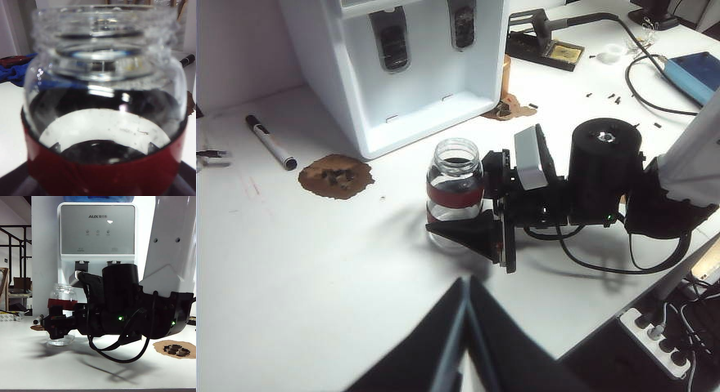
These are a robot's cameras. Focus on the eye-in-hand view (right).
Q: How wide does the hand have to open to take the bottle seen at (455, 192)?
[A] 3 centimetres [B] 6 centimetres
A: [B] 6 centimetres
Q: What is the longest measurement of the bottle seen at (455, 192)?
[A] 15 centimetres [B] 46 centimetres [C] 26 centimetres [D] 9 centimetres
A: [D] 9 centimetres
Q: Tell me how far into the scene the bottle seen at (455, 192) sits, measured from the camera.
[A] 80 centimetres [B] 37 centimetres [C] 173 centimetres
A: [B] 37 centimetres
